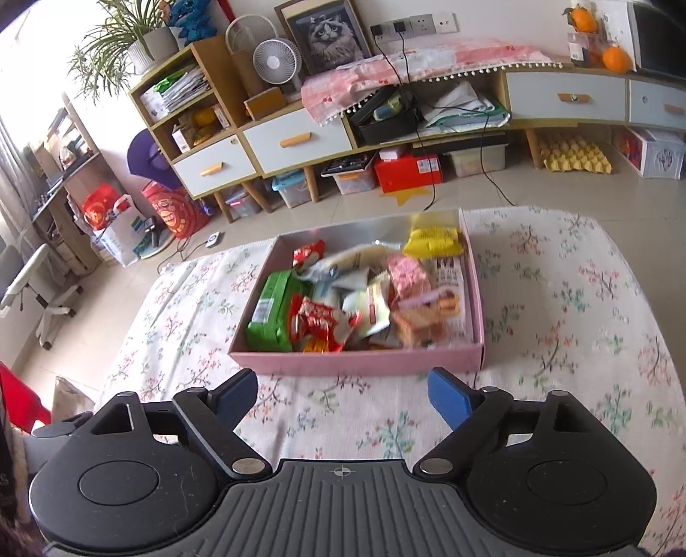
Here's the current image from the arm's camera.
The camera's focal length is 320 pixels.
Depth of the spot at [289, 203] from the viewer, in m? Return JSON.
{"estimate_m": 1.271}
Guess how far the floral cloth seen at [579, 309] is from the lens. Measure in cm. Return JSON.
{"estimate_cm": 26.3}
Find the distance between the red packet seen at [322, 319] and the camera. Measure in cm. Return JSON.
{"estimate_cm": 29.8}
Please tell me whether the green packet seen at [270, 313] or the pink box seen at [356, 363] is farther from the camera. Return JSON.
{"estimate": "green packet"}
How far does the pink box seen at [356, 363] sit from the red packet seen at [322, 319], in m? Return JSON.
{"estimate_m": 0.052}
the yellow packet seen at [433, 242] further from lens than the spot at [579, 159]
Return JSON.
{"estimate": false}
